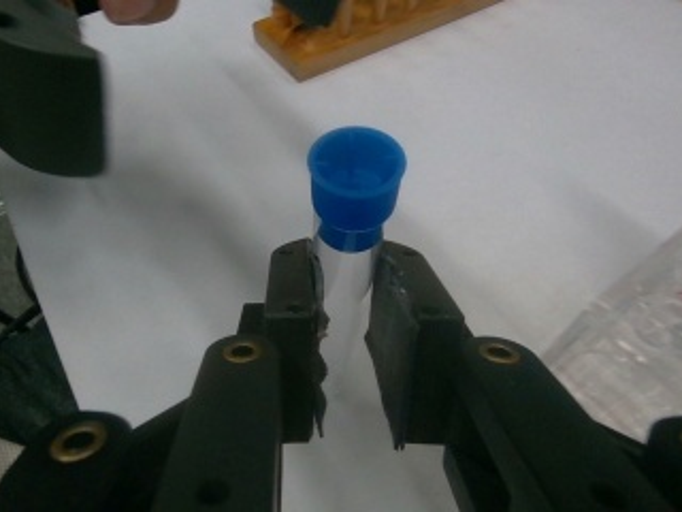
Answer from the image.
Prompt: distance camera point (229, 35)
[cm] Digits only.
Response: 36

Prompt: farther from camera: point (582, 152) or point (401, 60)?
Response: point (401, 60)

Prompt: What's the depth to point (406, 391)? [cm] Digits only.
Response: 8

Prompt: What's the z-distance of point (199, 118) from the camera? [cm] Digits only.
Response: 30

